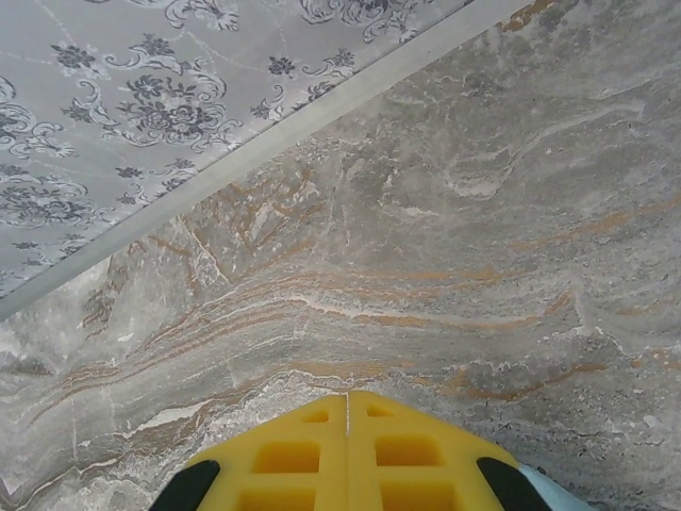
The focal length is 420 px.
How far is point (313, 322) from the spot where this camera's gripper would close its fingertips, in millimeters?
95

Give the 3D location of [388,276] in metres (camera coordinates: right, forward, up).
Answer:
(0.019, 0.173, -0.008)

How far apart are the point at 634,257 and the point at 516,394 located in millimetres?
60

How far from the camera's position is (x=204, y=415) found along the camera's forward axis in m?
0.208

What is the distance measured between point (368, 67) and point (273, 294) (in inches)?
4.67

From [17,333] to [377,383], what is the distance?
0.956 ft

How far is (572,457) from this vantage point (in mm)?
133

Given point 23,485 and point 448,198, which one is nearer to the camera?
point 448,198

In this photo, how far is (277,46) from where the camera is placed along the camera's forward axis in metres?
0.187

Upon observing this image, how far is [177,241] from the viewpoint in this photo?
238mm

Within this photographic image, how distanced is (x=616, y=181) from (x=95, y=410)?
0.293m

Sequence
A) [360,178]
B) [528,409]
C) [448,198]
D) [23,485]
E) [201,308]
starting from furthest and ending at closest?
[23,485] > [201,308] > [360,178] > [448,198] > [528,409]

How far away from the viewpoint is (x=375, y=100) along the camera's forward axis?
189mm

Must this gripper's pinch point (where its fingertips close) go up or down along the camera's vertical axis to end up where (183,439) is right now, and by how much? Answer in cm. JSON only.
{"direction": "down", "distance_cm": 5.9}

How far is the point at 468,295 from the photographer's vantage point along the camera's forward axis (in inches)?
6.15

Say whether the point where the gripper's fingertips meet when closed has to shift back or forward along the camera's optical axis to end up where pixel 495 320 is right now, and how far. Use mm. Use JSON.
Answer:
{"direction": "forward", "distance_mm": 57}

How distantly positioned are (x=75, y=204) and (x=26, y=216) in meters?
0.030

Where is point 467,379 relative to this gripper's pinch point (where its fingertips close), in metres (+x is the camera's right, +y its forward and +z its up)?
(0.045, 0.058, -0.010)

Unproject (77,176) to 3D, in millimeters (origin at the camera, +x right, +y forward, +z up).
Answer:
(-151, 234, 45)

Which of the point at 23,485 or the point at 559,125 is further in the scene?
the point at 23,485

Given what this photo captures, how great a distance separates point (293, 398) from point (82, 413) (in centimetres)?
16.0

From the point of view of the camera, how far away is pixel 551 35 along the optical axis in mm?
156

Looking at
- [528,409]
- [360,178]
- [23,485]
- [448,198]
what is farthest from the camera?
[23,485]

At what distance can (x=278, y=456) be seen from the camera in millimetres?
73

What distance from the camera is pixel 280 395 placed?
0.621 feet

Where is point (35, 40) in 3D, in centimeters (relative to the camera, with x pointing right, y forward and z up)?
(-11.6, 15.7, 8.2)

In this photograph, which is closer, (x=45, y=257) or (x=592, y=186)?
(x=592, y=186)
